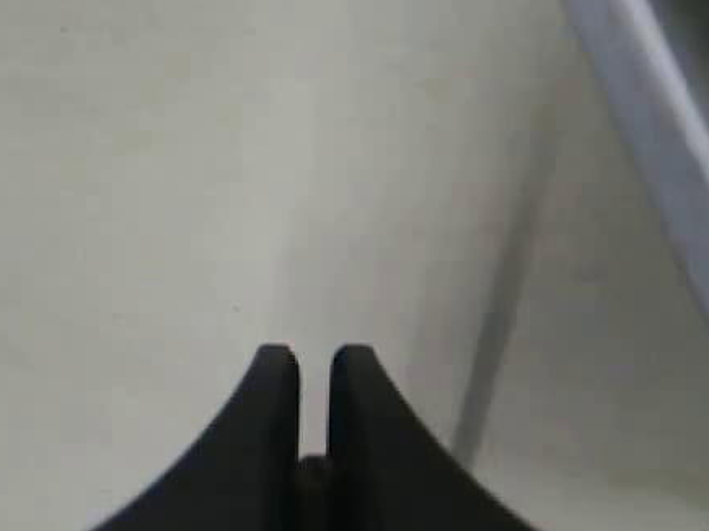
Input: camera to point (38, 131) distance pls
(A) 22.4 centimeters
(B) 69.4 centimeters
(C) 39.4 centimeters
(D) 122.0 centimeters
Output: (A)
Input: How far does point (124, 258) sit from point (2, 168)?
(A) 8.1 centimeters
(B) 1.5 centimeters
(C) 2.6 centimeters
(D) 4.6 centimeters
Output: (D)
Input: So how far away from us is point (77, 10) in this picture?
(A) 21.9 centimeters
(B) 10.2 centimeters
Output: (A)
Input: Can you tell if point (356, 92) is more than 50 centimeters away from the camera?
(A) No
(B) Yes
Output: (A)
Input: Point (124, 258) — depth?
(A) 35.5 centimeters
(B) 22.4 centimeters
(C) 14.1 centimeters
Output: (B)
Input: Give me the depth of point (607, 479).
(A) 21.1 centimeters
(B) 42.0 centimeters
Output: (A)
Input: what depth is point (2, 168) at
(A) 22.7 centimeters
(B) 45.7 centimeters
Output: (A)
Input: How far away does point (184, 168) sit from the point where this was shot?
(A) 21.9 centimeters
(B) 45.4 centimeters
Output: (A)
